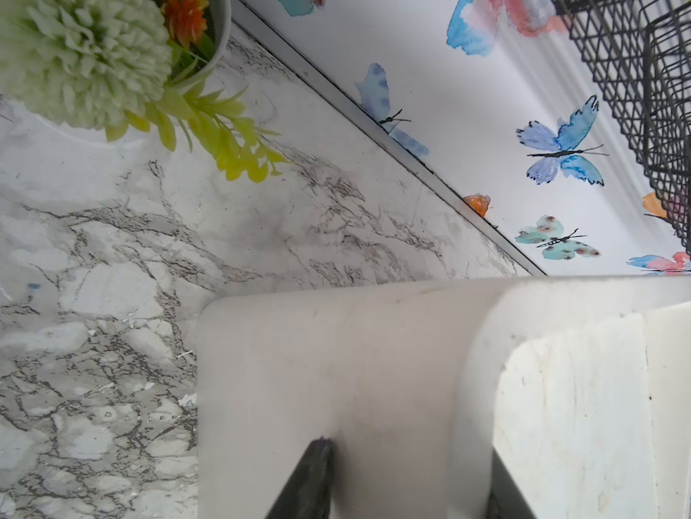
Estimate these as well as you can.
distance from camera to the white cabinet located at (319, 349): 4.0in
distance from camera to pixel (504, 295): 2.6in
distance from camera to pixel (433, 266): 15.7in
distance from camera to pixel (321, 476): 3.0in
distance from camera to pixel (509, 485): 2.6in
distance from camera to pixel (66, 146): 9.4in
